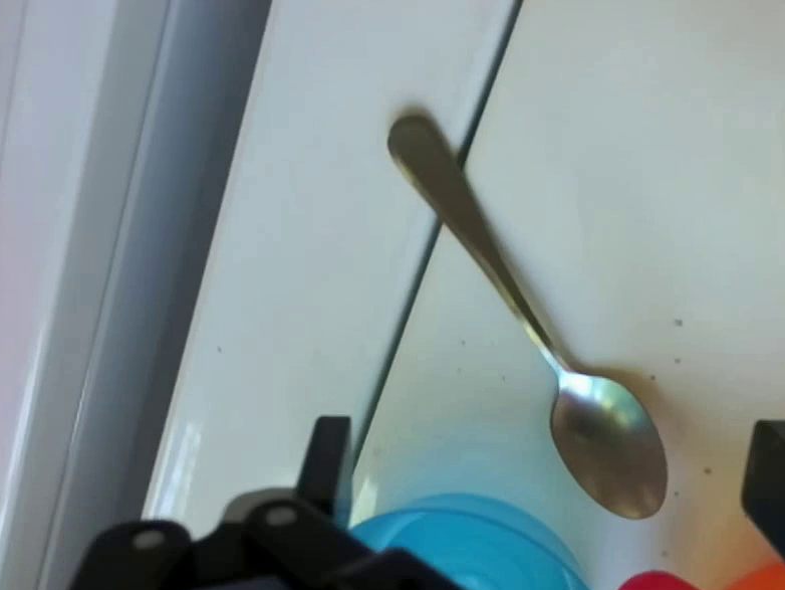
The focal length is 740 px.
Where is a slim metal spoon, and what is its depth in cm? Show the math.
Location: (587, 402)
Endpoints: (387, 138), (657, 510)
Apparent span = √((657 - 387)² + (510 - 138)²) = 460 px
Physical span ≈ 16.9 cm
Distance = focal length · physical span / apparent span = 740 · 16.9 / 460 = 27.2 cm
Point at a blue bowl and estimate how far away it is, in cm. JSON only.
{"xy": [492, 547], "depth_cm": 25.3}
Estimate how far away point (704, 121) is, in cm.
24.1
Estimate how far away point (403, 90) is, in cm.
26.6
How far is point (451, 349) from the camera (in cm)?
28.1
